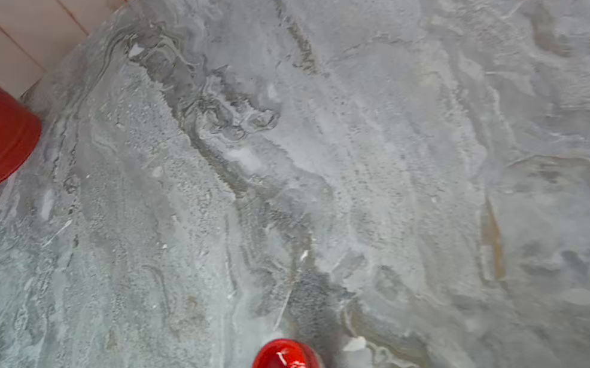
Which is farther away in this picture, the spot at <550, 158> or the spot at <234, 66>?
The spot at <234, 66>.
How far away does the spot at <109, 287> sit from the point where this was shot?
About 31 centimeters.
please estimate depth for the spot at <388, 64>
About 32 centimeters.
At what distance from the camera does the spot at <3, 211> appear?
About 41 centimeters.
how far away is the spot at <447, 167> from the camera in this shot
About 25 centimeters.
How far into the scene is the spot at <18, 247>, counting from the camera?
About 37 centimeters.
Compute the norm of the vector from the spot at <388, 64> to the spot at <18, 247>.
About 35 centimeters.
